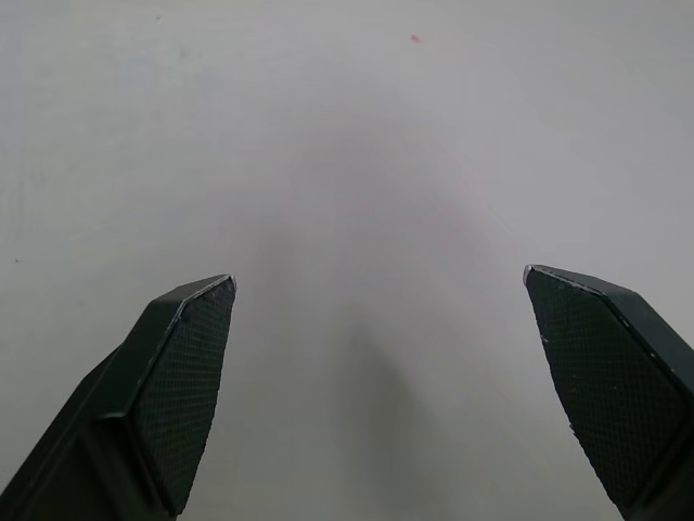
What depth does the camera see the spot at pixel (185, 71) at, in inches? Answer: About 8.7 inches
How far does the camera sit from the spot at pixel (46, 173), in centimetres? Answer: About 18.0 centimetres
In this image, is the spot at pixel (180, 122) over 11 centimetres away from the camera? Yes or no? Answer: Yes
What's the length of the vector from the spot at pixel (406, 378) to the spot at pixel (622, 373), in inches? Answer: About 2.9 inches
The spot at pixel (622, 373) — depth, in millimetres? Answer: About 67 millimetres
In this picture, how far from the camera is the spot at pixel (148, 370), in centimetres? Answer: About 6.1 centimetres
